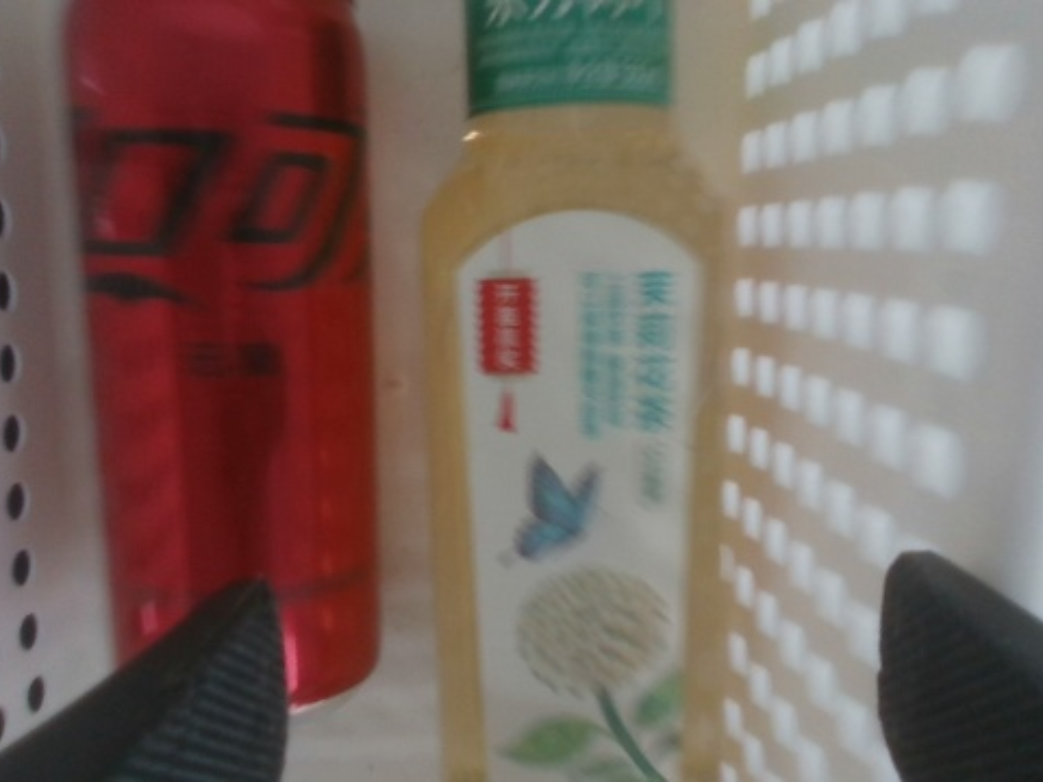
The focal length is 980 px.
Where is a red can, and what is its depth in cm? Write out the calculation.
Location: (222, 326)
Edge pixels: (92, 359), (372, 345)
Span in the image = √((372 - 92)² + (359 - 345)²) = 280 px
Physical span ≈ 5.1 cm
Depth = focal length × physical span / span in the image = 980 × 5.1 / 280 = 17.9 cm
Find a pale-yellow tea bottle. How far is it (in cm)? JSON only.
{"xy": [570, 437], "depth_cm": 19.2}
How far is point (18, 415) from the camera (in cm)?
22.8
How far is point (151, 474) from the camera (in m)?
0.178
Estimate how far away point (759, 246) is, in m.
0.254
